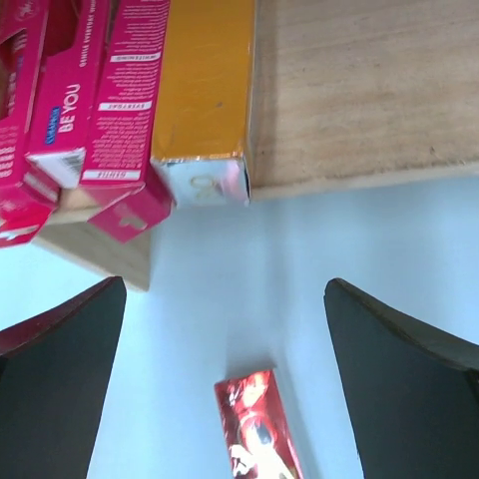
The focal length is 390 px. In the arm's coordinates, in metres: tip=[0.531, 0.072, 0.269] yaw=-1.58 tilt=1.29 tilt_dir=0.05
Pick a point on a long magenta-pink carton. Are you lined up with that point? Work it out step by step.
Long magenta-pink carton: at (70, 79)
Going straight down, the gripper lands at: (285, 357)
Offset right in the image ≈ -0.078 m
Offset up in the image ≈ 0.112 m
Image right, in the arm's axes = (cos(yaw), sin(yaw)) = (cos(-1.58), sin(-1.58)) = (-0.009, -1.000)
Image up, in the arm's axes = (-sin(yaw), cos(yaw)) = (1.000, -0.009)
Move = offset right × image right + offset up × image up = -0.078 × (-0.009, -1.000) + 0.112 × (1.000, -0.009) = (0.113, 0.077) m
New position = tip + move = (0.531, 0.072) + (0.113, 0.077) = (0.644, 0.149) m
Length of the move = √(0.113² + 0.077²) = 0.137 m
Lined up (within 0.02 m)? 0.137 ≥ 0.02, so no
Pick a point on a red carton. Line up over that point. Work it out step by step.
Red carton: at (252, 413)
Going straight down, the gripper lands at: (285, 357)
Offset right in the image ≈ -0.027 m
Offset up in the image ≈ -0.049 m
Image right, in the arm's axes = (cos(yaw), sin(yaw)) = (cos(-1.58), sin(-1.58)) = (-0.009, -1.000)
Image up, in the arm's axes = (-sin(yaw), cos(yaw)) = (1.000, -0.009)
Move = offset right × image right + offset up × image up = -0.027 × (-0.009, -1.000) + (-0.049) × (1.000, -0.009) = (-0.049, 0.027) m
New position = tip + move = (0.531, 0.072) + (-0.049, 0.027) = (0.482, 0.099) m
Length of the move = √((-0.049)² + 0.027²) = 0.056 m
Lined up already (within 0.02 m)? 0.056 ≥ 0.02, so no
